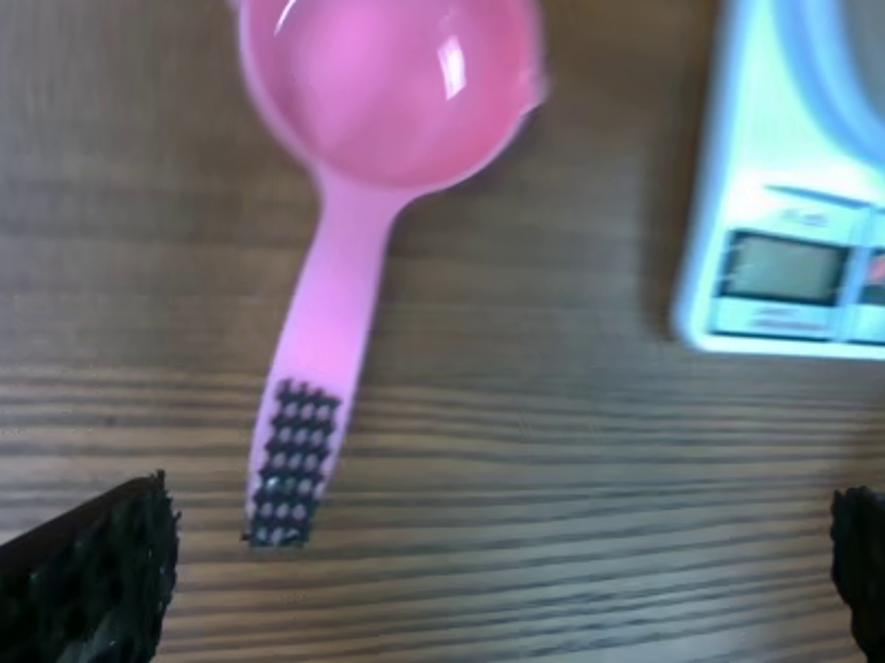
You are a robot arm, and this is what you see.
[request] Going by the photo, to move the white scale @ [842, 217] to where the pink scoop @ [391, 36] is, would you go right or left?
[reply] left
[request] Is the pink scoop @ [391, 36] down or up from the white scale @ [842, 217] as it appears in the image?
[reply] up
[request] Would a 7 cm advance along the gripper axis move the fingertips beyond the level of the pink scoop @ [391, 36]?
[reply] no
[request] In the direction the gripper is pointing, would moving 10 cm take the fingertips beyond the white scale @ [842, 217]?
[reply] no
